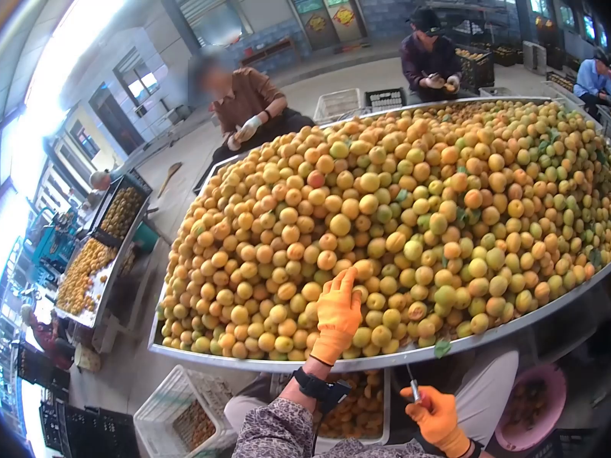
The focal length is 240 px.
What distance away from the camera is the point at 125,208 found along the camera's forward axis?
4.072ft

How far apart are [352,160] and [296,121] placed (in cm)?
76.2

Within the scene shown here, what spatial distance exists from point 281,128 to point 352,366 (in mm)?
1165

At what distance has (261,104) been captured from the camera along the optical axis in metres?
1.186

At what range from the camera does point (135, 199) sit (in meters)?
1.280

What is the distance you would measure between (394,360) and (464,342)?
0.493 ft

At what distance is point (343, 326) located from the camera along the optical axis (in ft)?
1.197

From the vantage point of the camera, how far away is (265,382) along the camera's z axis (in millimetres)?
635

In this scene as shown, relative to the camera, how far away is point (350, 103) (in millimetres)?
1830

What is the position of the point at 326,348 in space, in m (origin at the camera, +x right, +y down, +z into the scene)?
(0.035, 0.202, 0.358)

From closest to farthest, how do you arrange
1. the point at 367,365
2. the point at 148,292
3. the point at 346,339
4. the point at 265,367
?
1. the point at 346,339
2. the point at 367,365
3. the point at 265,367
4. the point at 148,292

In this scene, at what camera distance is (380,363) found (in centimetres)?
40.2

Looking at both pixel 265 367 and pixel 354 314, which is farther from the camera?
pixel 265 367

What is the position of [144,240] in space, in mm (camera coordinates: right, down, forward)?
(-1395, 98, 1679)

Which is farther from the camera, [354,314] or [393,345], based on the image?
[393,345]

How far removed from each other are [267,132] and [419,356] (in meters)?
1.227

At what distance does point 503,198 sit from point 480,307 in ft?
0.864

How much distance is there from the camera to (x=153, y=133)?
366.0cm

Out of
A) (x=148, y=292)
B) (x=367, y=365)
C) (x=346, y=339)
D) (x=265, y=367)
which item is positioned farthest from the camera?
(x=148, y=292)

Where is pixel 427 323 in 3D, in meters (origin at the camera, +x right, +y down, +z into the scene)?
(0.247, 0.192, 0.401)

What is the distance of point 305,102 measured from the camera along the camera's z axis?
2.191 meters

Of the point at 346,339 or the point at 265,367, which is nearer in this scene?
the point at 346,339

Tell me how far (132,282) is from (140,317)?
692mm
